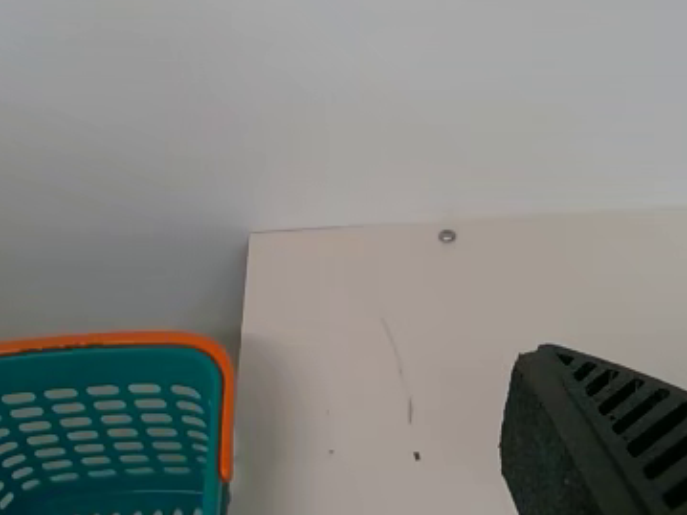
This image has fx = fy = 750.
* **the spot at pixel (125, 263) range from camera:** 70.9 centimeters
* **the spot at pixel (48, 481) depth from viewpoint:** 66.3 centimeters
* **the spot at pixel (115, 314) observed depth:** 76.4 centimeters
